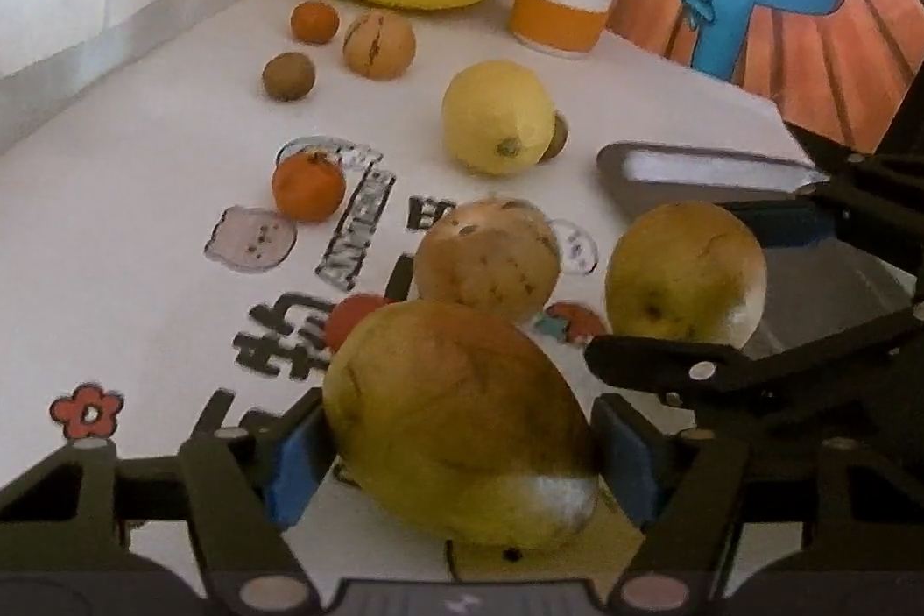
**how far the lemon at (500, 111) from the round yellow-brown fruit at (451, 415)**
19.6 cm.

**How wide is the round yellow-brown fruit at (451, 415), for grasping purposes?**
5.8 cm.

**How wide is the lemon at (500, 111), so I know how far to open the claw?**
5.4 cm.

